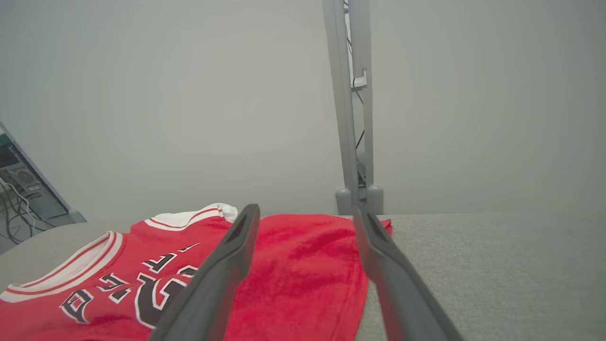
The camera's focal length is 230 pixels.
1. So how far away from us is pixel (390, 124) in this picture (cm)?
About 47.5 cm
2. So is pixel (496, 84) further from the camera than 31 cm, would you say?
Yes
3. Tell me the distance from the viewpoint to pixel (372, 241). [cm]
About 8.1 cm
4. Pixel (392, 220) and pixel (151, 146): how much farther off is the second one (cm)?
About 35.4 cm
5. Quick one: depth of pixel (192, 132) (cm)?
About 57.4 cm
6. How far apart, point to point, are pixel (390, 124) and pixel (151, 146) (cm)?
About 60.6 cm
7. What depth does the camera see pixel (247, 223) at (cm)?
About 9.2 cm
